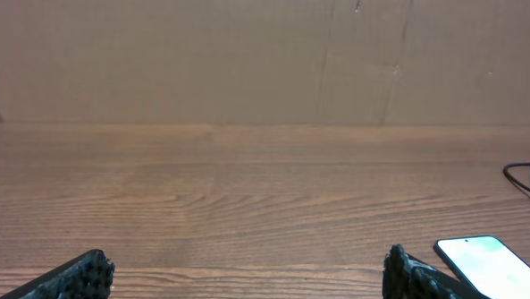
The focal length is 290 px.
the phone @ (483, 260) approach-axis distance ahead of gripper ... 0.154 meters.
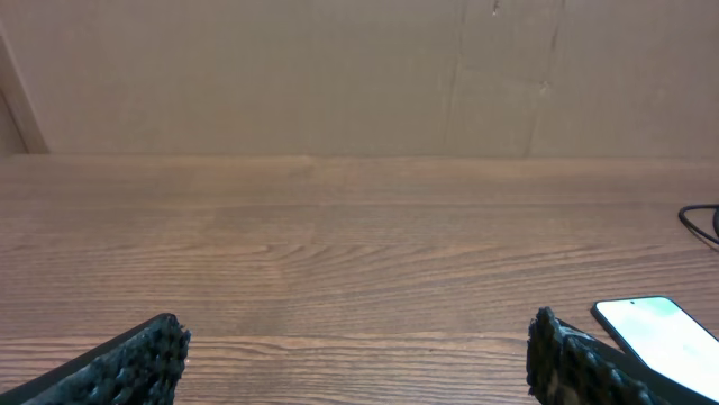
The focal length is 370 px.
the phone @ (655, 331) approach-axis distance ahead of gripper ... 0.151 meters.
